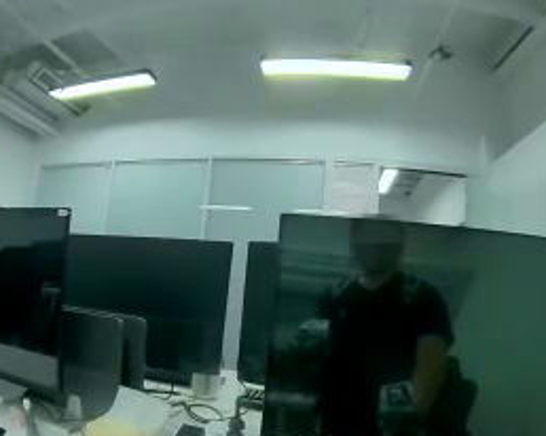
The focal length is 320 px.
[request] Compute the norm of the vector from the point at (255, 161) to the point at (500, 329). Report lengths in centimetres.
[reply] Around 336.0 cm.
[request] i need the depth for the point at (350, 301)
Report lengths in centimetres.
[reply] Around 46.3 cm.
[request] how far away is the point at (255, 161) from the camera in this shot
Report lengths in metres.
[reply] Around 3.635 m.
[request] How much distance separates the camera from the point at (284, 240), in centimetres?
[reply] Around 51.2 cm.
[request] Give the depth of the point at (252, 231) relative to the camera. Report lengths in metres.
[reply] Around 3.458 m.
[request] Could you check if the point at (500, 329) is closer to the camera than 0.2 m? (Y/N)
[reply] N.
